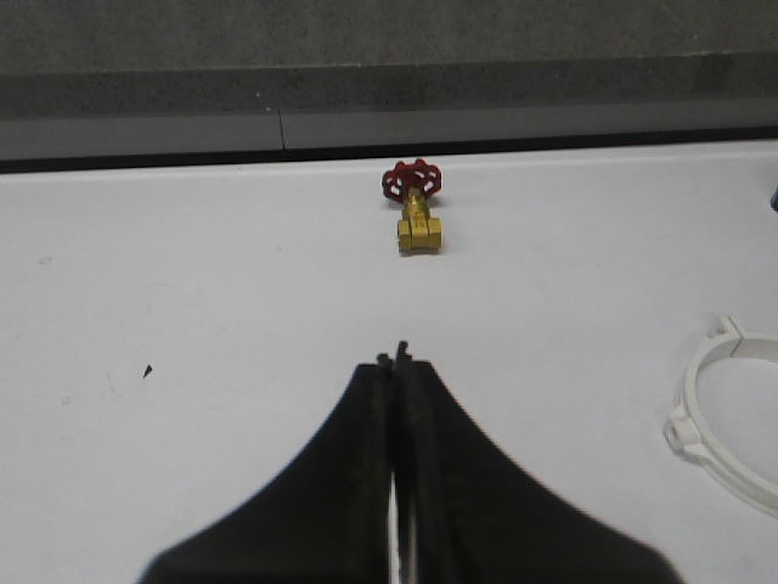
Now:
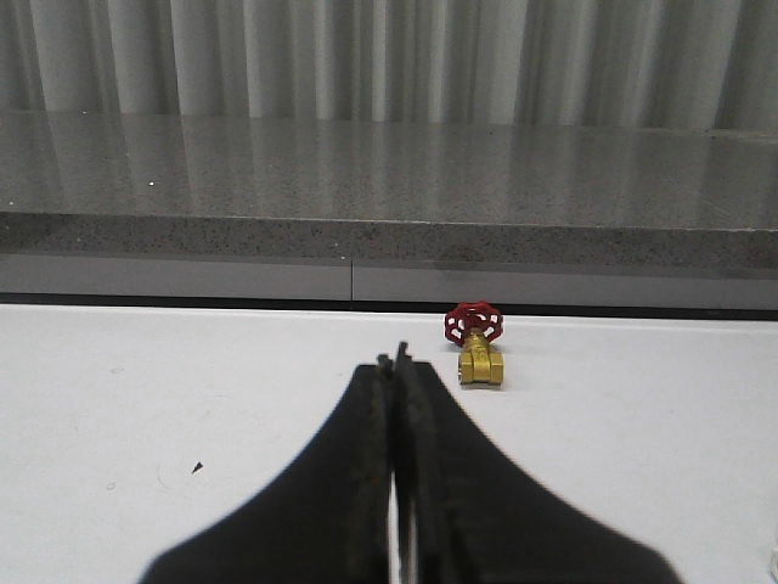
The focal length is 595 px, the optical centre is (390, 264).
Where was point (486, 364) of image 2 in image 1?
[425, 231]
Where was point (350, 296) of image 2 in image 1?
[281, 145]
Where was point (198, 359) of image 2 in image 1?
[128, 239]
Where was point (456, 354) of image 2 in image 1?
[394, 214]
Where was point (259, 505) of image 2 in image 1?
on the gripper
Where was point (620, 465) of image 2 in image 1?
[546, 330]
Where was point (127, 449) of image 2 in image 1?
[73, 356]
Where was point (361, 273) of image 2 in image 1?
[290, 119]
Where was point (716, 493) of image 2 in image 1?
[629, 352]
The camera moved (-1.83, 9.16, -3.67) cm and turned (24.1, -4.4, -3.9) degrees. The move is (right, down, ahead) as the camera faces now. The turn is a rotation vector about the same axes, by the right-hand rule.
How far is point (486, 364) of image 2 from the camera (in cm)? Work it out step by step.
In image 1: (425, 231)
Lens distortion: small
Corrected for the turn = (425, 231) rotated by (-24.1, 4.4, 3.9) degrees = (469, 497)
Parallax in y = 497 − 364 = 133 px
Pixels from centre = 497 − 264 = 233 px
Depth = (focal length × move down − pixels from centre × move ahead) / parallax = (595 × 9.16 − 233 × (-3.67)) / 133 = (5450.2 − (-855.11)) / 133 = 6305.31 / 133 = 47.4 cm
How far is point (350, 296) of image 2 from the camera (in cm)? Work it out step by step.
In image 1: (281, 145)
Lens distortion: small
Corrected for the turn = (281, 145) rotated by (-24.1, 4.4, 3.9) degrees = (328, 393)
Parallax in y = 393 − 296 = 97 px
Pixels from centre = 393 − 264 = 129 px
Depth = (focal length × move down − pixels from centre × move ahead) / parallax = (595 × 9.16 − 129 × (-3.67)) / 97 = (5450.2 − (-473.43)) / 97 = 5923.63 / 97 = 61.1 cm
